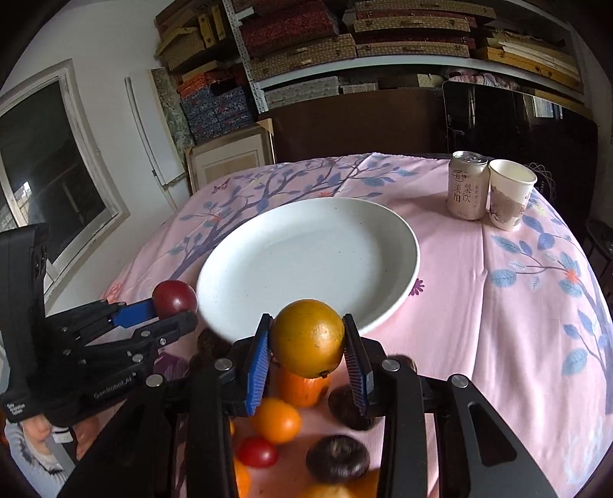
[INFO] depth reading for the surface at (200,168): 1.309 m
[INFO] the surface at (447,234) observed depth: 0.274 m
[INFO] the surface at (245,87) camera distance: 1.048 m
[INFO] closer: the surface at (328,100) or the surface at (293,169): The surface at (293,169)
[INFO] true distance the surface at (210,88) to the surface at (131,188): 0.791 m
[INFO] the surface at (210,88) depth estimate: 1.101 m
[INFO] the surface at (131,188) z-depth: 1.046 m
